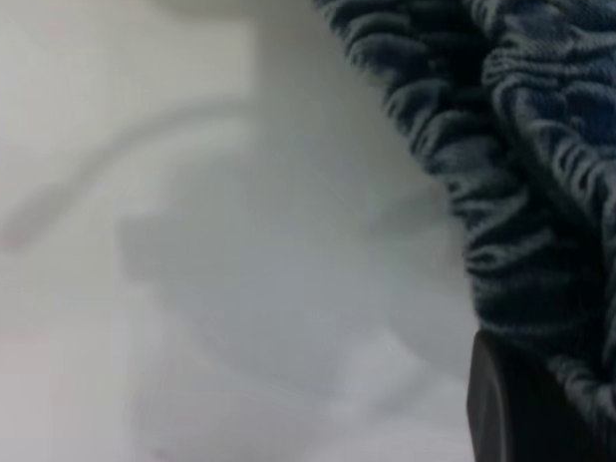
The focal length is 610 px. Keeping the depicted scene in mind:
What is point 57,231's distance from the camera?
0.169 metres

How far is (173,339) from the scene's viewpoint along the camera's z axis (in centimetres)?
17.9

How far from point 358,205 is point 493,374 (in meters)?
0.078

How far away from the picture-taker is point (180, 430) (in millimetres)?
187

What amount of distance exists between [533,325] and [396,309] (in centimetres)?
7.1

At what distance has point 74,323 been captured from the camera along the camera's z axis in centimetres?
17.5

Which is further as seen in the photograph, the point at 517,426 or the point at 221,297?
the point at 221,297

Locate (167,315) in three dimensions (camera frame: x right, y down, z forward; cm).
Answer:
(-4.1, 2.5, 17.8)

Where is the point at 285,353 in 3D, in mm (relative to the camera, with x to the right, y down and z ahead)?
(-7, 37, 184)

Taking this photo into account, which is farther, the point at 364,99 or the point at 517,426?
the point at 364,99

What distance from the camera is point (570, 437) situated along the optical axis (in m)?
0.088

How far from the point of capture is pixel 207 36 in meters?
0.161

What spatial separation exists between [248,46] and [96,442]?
0.124m

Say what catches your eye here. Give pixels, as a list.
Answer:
- ruffled elastic (503, 191)

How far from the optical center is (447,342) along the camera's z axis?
189 mm

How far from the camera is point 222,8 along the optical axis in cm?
16.0

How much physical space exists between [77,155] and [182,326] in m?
0.056
